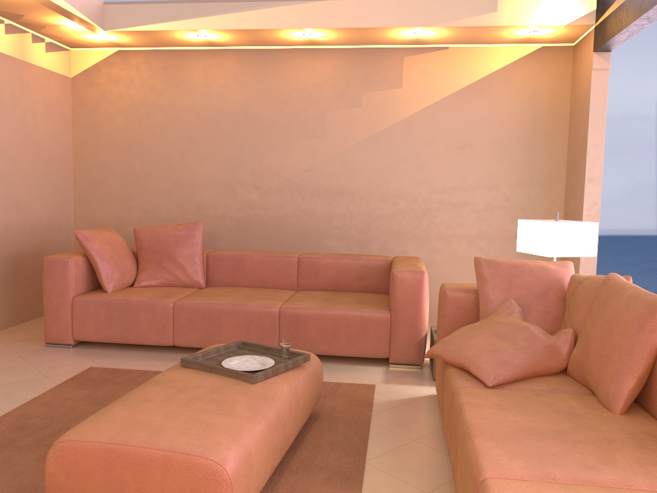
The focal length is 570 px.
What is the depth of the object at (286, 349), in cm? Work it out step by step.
Endpoints: (285, 340), (285, 359)
Physical size ≈ 9.3 cm
Apparent size = 359 - 340 = 19 px
Depth = focal length × physical size / apparent size = 570 × 9.3 / 19 = 279.0 cm
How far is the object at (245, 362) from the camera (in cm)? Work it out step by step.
Endpoints: (221, 364), (274, 361)
Physical size ≈ 24.1 cm
Apparent size = √((274 - 221)² + (364 - 361)²) = 53 px
Depth = focal length × physical size / apparent size = 570 × 24.1 / 53 = 259.2 cm
